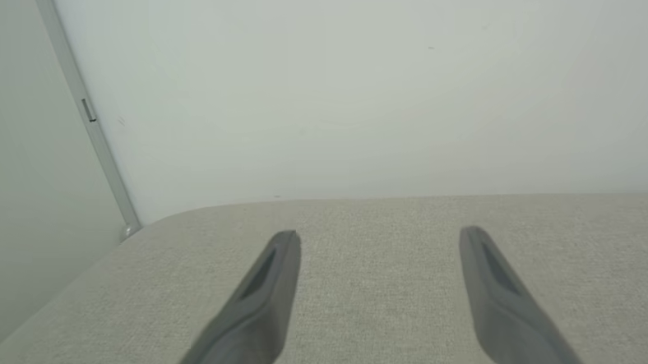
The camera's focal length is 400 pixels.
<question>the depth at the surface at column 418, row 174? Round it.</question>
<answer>About 67 centimeters</answer>
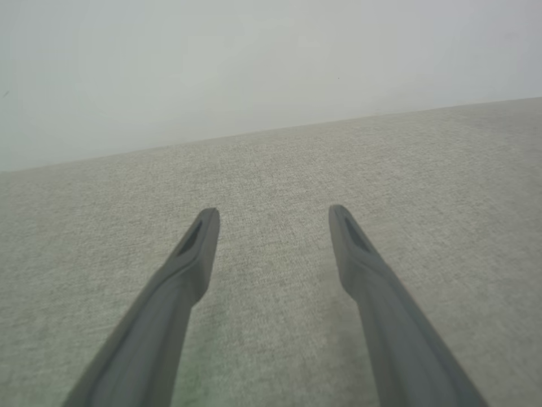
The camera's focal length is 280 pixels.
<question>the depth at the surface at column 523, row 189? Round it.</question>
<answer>About 18 centimeters</answer>
